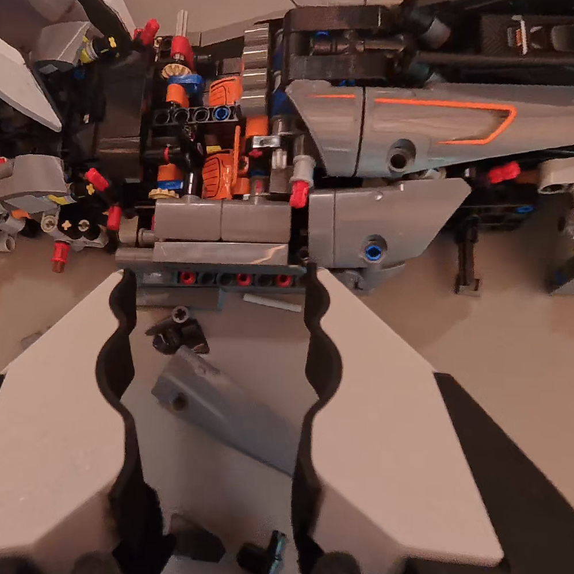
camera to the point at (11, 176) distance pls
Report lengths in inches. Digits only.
6.6
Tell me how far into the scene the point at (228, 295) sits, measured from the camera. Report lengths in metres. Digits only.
0.195
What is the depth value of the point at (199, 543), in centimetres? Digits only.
16.2
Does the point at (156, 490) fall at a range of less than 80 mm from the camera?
nope
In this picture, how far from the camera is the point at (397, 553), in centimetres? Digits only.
6.3
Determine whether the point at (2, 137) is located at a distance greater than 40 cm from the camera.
nope
